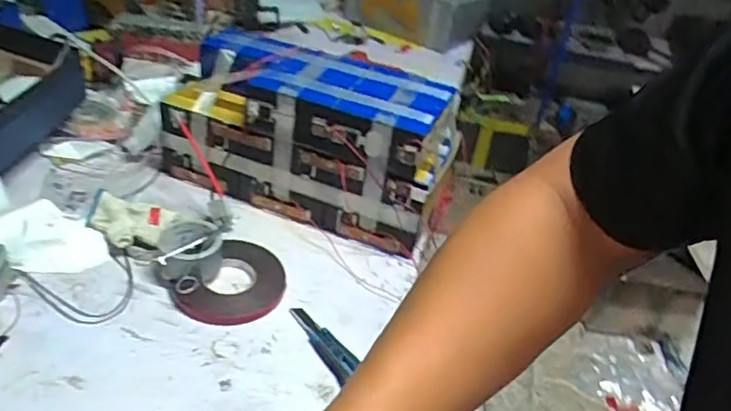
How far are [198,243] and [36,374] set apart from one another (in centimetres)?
28.0

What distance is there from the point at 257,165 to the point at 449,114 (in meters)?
0.334

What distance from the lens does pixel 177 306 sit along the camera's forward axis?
2.893ft

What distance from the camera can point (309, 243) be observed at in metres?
1.043

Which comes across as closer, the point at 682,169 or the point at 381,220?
the point at 682,169

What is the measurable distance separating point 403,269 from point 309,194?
8.02 inches

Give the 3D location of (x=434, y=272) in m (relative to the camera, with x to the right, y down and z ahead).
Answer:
(0.041, 0.040, 0.373)

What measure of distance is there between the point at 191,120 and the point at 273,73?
0.182m

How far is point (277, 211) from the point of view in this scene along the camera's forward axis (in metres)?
1.083

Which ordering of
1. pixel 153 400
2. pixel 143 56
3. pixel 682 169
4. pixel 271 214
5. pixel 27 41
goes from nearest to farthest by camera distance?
pixel 682 169, pixel 153 400, pixel 271 214, pixel 27 41, pixel 143 56

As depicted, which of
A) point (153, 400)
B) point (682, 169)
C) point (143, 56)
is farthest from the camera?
point (143, 56)

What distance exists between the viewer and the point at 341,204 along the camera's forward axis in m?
1.030

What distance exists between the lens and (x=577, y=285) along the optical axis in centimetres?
37.4

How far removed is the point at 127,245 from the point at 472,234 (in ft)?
2.396

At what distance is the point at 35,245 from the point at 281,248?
0.385 metres

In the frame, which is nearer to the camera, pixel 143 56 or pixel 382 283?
pixel 382 283

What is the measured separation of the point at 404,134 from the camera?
3.040 ft

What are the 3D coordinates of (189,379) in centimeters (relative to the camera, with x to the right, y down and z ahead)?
(-22.8, 22.6, 78.2)

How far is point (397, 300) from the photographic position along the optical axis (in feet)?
3.153

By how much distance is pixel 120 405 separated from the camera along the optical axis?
736 millimetres

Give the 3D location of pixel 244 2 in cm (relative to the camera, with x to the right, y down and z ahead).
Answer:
(-39.8, -66.6, 202.7)

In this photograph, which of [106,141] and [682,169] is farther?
[106,141]

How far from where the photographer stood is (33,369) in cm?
76.2
